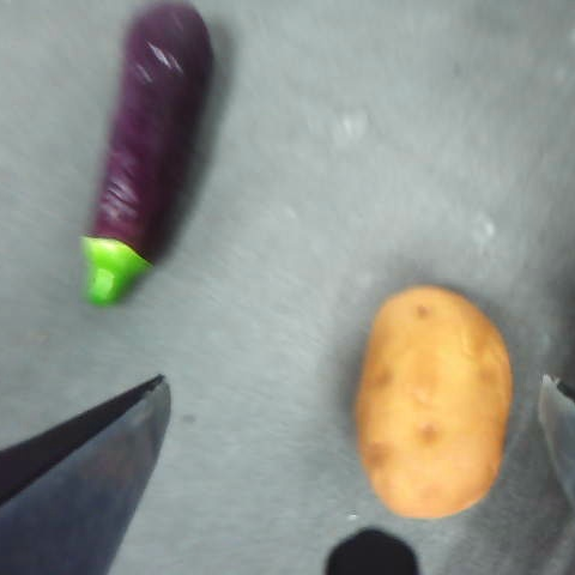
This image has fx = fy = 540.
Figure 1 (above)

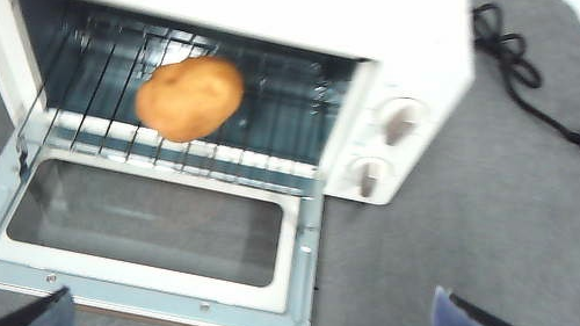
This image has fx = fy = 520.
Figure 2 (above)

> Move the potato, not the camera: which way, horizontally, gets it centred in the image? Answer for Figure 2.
right
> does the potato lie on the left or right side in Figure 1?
right
